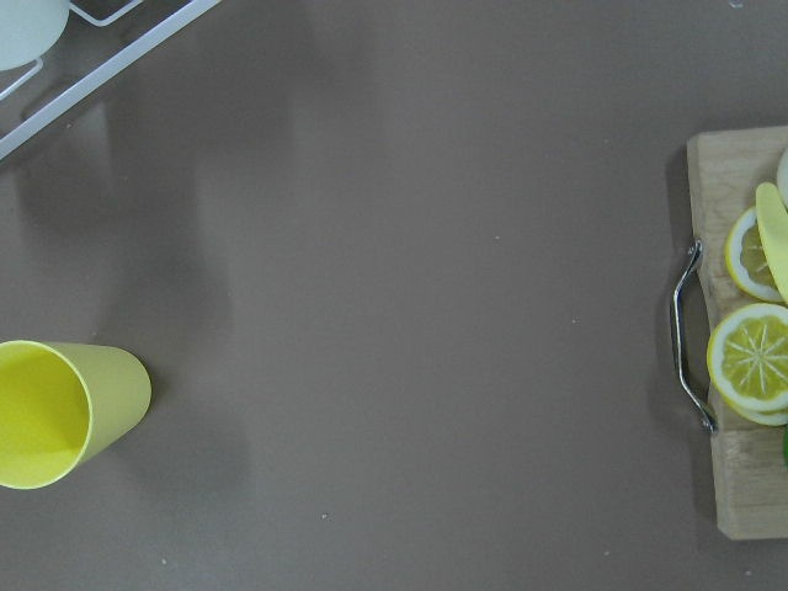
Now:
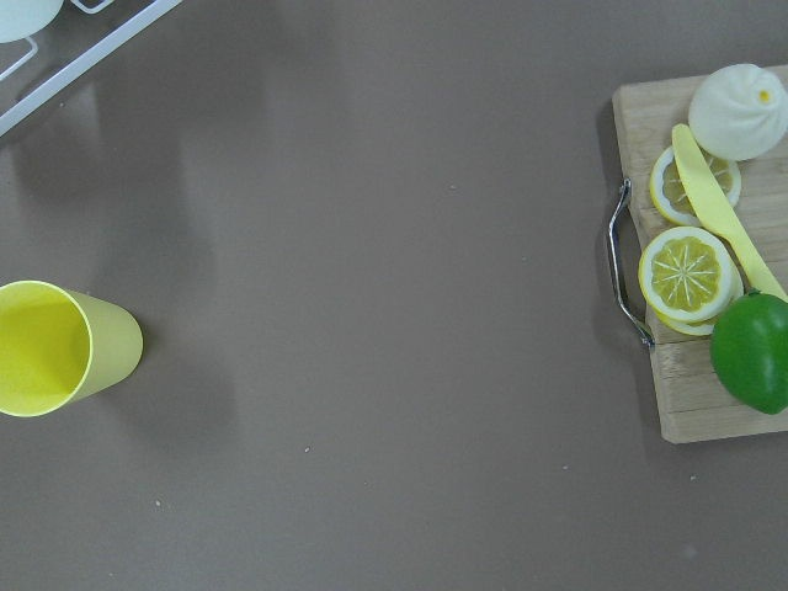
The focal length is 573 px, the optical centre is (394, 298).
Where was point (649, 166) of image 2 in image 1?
[726, 229]
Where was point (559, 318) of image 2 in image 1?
[610, 390]
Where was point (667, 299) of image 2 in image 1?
[738, 385]
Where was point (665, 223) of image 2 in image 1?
[740, 294]
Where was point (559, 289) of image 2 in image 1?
[612, 359]
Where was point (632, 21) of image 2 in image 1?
[715, 54]
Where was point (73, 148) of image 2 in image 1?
[80, 174]
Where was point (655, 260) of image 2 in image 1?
[728, 340]
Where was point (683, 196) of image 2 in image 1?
[764, 266]
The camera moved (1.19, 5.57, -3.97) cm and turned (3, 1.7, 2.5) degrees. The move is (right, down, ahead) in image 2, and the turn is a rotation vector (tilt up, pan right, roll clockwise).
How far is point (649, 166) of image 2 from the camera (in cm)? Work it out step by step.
Match in image 1: (726, 229)
Lens distortion: small
Without the rotation = (726, 229) rotated by (-3, -1.7, -2.5) degrees = (699, 246)
Shift in y = 246 − 166 = 80 px
Pixels from centre = 246 − 298 = -52 px
Depth = (focal length × move down − pixels from centre × move ahead) ÷ shift = (573 × 5.57 − (-52) × (-3.97)) ÷ 80 = (3191.61 − 206.44) ÷ 80 = 2985.17 ÷ 80 = 37.3 cm
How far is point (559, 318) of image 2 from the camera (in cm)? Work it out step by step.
Match in image 1: (610, 390)
Lens distortion: small
Without the rotation = (610, 390) rotated by (-3, -1.7, -2.5) degrees = (597, 411)
Shift in y = 411 − 318 = 93 px
Pixels from centre = 411 − 298 = 113 px
Depth = (focal length × move down − pixels from centre × move ahead) ÷ shift = (573 × 5.57 − 113 × (-3.97)) ÷ 93 = (3191.61 − (-448.61)) ÷ 93 = 3640.22 ÷ 93 = 39.1 cm
